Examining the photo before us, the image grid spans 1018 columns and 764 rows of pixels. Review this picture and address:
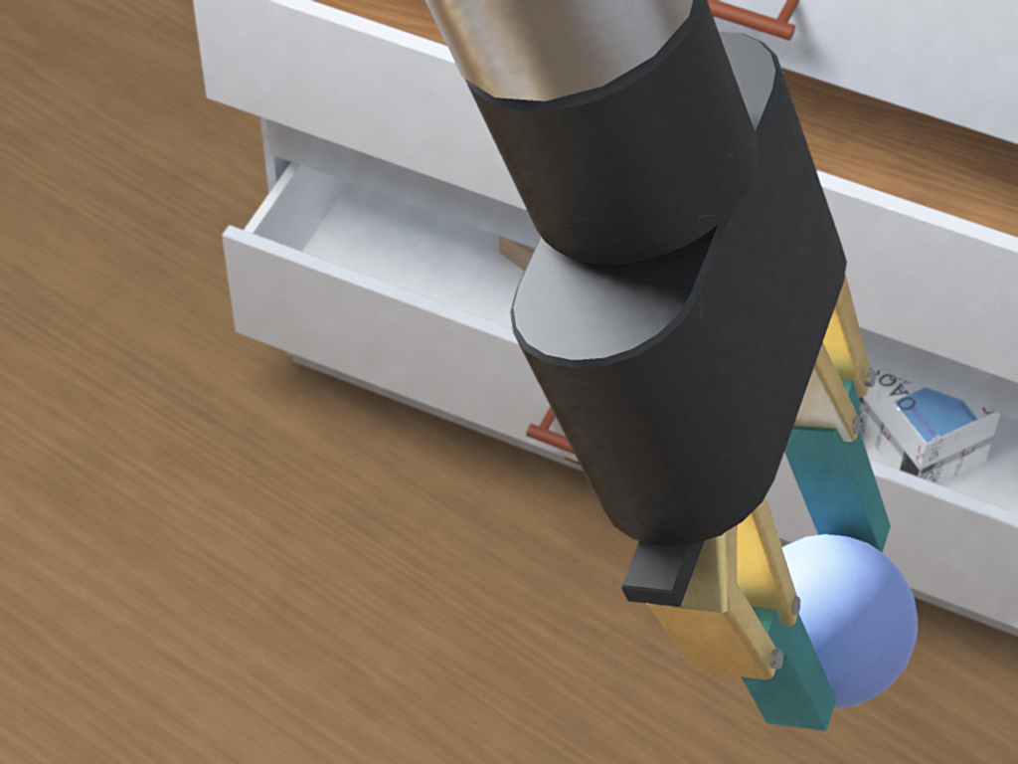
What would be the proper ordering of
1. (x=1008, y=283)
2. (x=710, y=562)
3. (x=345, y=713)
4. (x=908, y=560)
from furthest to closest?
(x=345, y=713) > (x=908, y=560) > (x=1008, y=283) > (x=710, y=562)

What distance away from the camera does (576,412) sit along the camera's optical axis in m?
0.467

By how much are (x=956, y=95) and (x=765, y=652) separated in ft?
3.451

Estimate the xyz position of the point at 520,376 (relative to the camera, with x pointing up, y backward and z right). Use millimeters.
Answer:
(4, -1826, 9)

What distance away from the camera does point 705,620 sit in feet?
1.674

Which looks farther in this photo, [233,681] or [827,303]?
[233,681]

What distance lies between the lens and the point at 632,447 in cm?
47.0

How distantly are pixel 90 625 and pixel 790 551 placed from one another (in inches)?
57.11

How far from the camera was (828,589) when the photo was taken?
570 millimetres

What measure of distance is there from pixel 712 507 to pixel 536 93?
0.105 metres

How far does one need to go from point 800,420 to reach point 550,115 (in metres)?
0.158

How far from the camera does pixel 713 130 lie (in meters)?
0.449

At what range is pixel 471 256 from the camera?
6.601ft

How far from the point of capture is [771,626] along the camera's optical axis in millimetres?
532

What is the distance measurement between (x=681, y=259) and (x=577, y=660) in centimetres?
150.4

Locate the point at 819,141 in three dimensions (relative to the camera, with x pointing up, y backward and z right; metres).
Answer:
(0.179, -1.716, 0.232)

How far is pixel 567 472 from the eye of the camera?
205.9 cm

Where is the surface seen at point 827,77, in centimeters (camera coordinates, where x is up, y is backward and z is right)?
(20.6, -155.6, 21.6)

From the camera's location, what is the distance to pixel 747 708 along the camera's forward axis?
6.286 ft

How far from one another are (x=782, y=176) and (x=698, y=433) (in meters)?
0.062

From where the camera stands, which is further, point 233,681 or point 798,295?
point 233,681

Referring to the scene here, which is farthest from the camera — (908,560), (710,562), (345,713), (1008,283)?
(345,713)
